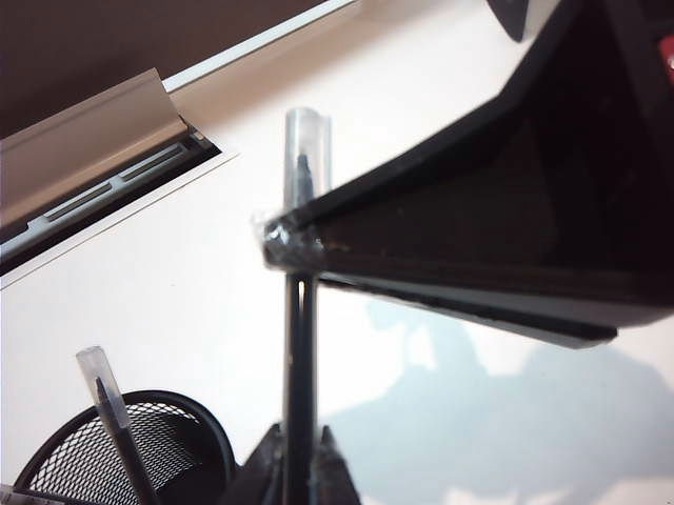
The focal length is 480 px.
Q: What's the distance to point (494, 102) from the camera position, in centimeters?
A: 9.3 centimeters
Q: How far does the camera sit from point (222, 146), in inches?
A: 18.6 inches
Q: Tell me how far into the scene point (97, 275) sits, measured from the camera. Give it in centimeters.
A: 38.3 centimeters
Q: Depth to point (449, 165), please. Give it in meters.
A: 0.099 meters
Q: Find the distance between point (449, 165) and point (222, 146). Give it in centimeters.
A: 40.9 centimeters
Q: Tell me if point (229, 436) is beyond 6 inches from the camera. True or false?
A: true
